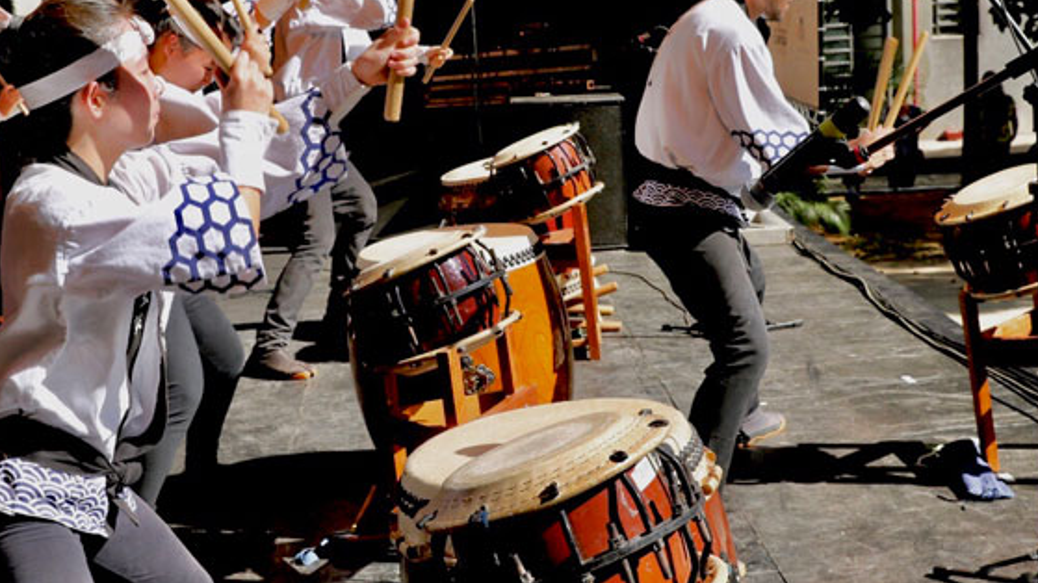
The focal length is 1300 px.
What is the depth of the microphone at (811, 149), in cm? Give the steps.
Edge pixels: (749, 209), (868, 103)
True size across the view: about 39.3 cm
Size in the image = sqrt((868 - 749)^2 + (209 - 103)^2) = 159 px
Distance = focal length * true size / size in the image = 1300 * 39.3 / 159 = 321.3 cm
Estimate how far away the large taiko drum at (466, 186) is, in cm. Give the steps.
Edge pixels: (466, 163), (466, 222)
True size across the view: about 27.8 cm
Size in the image = 222 - 163 = 59 px
Distance = focal length * true size / size in the image = 1300 * 27.8 / 59 = 612.5 cm
